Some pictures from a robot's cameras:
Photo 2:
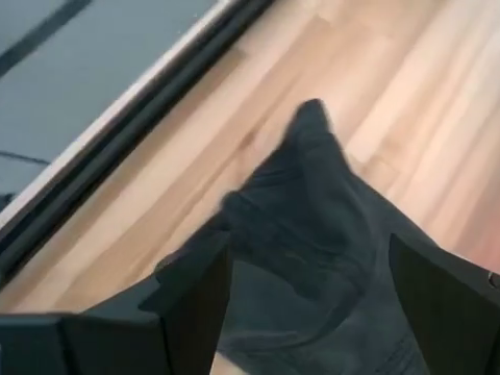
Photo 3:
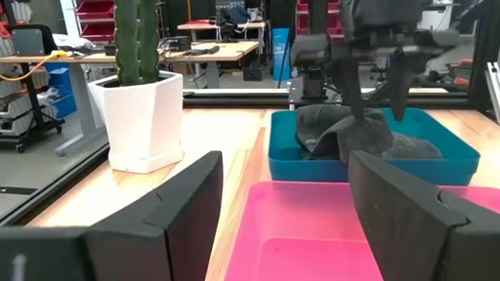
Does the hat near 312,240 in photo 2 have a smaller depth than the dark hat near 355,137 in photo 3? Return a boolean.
True
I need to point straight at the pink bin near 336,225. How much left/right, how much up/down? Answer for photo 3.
0.074 meters right, 0.181 meters down
